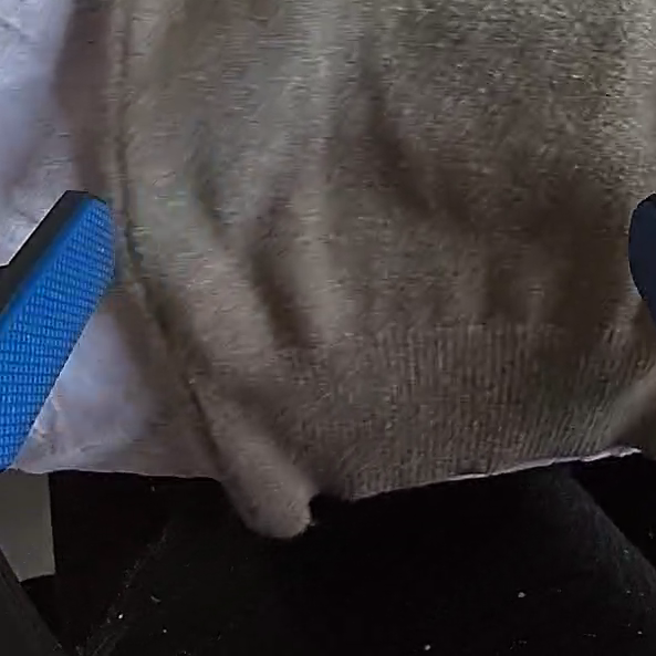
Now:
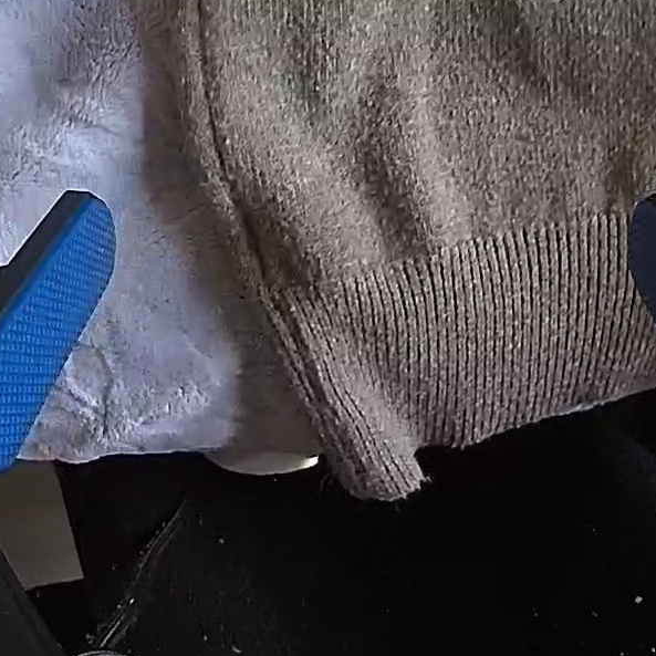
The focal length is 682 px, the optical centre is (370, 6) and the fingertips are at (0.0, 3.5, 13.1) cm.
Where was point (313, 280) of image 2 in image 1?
[209, 360]
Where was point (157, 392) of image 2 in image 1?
[93, 427]
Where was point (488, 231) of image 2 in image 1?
[370, 331]
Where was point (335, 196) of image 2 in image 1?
[231, 295]
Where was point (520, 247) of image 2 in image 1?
[399, 347]
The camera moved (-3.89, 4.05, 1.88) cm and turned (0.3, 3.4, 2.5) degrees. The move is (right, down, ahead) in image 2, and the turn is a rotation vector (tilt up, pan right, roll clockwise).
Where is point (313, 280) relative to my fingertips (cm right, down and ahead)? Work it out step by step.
Same point in image 1: (209, 360)
Lens distortion: too large to triangulate
Depth by eye: about 15.1 cm
Right of the camera: about -1.3 cm
Down from the camera: about 6.4 cm
From the fingertips = (right, down, depth) - fingertips = (-1.3, 6.4, 15.1) - (0.0, 3.5, 13.1) = (-1.3, 2.9, 2.0) cm
Between the fingers? no
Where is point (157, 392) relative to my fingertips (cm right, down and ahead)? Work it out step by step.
Same point in image 1: (93, 427)
Lens distortion: too large to triangulate
Depth by eye: about 14.9 cm
Right of the camera: about -5.5 cm
Down from the camera: about 9.9 cm
From the fingertips = (right, down, depth) - fingertips = (-5.5, 9.9, 14.9) - (0.0, 3.5, 13.1) = (-5.5, 6.4, 1.8) cm
Between the fingers? no
